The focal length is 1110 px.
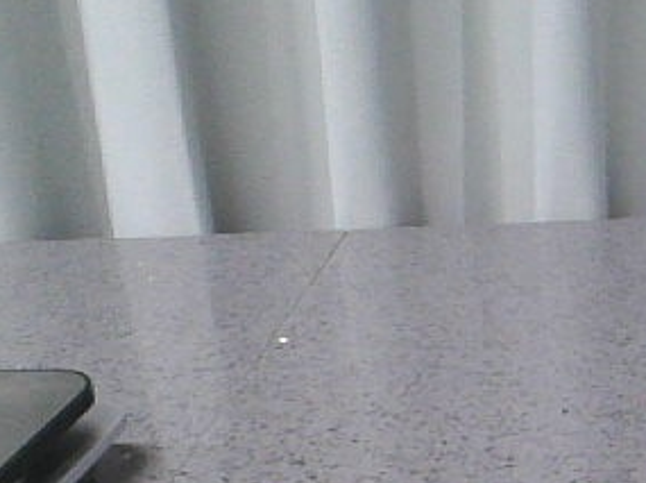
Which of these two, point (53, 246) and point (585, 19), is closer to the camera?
point (585, 19)

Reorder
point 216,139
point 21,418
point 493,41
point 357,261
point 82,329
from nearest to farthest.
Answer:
point 21,418
point 82,329
point 357,261
point 493,41
point 216,139

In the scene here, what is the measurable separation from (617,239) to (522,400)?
241mm

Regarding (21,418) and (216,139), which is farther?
(216,139)

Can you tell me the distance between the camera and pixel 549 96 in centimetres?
68.9

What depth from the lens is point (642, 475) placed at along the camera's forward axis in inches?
14.24

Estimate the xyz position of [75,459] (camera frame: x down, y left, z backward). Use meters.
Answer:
(0.072, 0.081, -0.377)

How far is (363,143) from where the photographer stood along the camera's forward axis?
0.721 meters

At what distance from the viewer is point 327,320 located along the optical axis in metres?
0.554

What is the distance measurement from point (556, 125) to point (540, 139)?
1.3cm

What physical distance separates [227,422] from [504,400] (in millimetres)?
110

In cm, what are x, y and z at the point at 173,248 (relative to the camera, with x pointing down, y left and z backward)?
(0.5, 9.4, -72.6)

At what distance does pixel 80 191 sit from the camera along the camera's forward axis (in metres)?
0.811

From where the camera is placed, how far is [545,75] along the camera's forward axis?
0.687 meters

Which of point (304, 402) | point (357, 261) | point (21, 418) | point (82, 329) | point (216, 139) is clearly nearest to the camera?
point (21, 418)

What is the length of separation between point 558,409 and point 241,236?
1.151 ft

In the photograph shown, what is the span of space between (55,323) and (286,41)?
25.2cm

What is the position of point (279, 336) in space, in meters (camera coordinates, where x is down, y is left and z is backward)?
(0.046, 0.021, -0.539)

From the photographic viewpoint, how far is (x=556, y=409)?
0.422 m

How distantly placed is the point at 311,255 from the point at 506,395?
25.6 cm

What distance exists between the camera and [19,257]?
0.736 metres

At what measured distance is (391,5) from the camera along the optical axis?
713 mm

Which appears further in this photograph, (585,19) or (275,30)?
(275,30)
